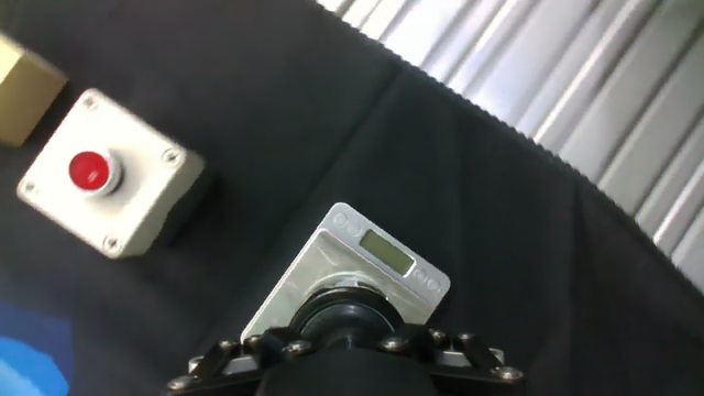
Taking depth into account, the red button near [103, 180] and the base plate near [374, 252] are 18.7 centimeters apart.
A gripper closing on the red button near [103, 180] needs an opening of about 2.3 centimeters.
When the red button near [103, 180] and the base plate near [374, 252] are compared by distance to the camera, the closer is the red button.
